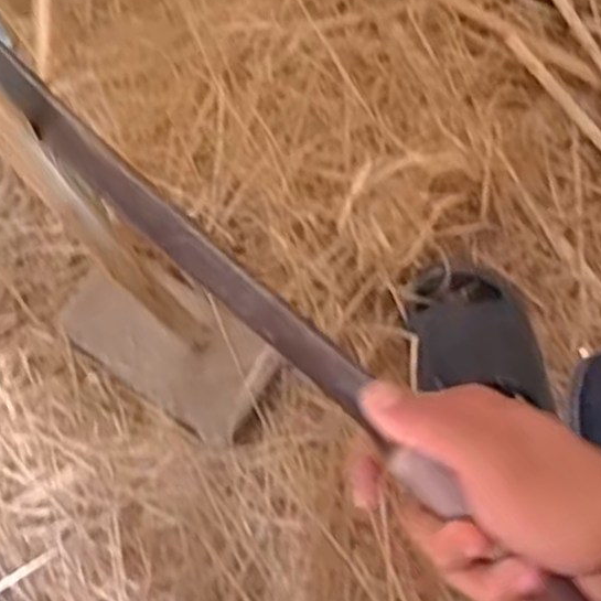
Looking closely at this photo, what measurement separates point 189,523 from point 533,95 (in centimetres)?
55.4

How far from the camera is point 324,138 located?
2.913 feet

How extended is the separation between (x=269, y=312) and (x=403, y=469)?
91 mm

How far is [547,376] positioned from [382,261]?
0.210 meters

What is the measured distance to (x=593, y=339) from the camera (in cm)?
87.2

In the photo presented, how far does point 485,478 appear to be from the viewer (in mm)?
369

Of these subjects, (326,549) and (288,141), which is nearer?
(326,549)

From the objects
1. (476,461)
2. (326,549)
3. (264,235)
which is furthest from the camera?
(264,235)

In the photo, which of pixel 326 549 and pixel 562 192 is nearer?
pixel 326 549

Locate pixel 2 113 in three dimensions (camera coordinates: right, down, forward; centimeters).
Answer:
(-14.3, -9.0, 40.2)

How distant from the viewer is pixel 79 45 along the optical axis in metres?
0.989

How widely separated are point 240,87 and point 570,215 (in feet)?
1.204

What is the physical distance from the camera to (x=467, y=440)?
37.0 centimetres

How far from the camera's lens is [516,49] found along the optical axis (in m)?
0.904

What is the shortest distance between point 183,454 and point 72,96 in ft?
1.252

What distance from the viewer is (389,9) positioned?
3.045 feet

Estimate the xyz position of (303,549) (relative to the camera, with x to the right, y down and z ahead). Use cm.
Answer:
(0.2, 21.8, 79.4)

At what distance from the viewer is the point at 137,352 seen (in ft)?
2.734

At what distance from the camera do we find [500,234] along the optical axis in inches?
34.58

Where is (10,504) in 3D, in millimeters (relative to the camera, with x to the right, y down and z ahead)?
(-270, 188, 818)

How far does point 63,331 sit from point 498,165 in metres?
0.467

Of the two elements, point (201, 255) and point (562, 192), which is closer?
point (201, 255)

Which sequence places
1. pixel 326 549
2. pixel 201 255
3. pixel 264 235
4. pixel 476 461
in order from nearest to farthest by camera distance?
1. pixel 476 461
2. pixel 201 255
3. pixel 326 549
4. pixel 264 235
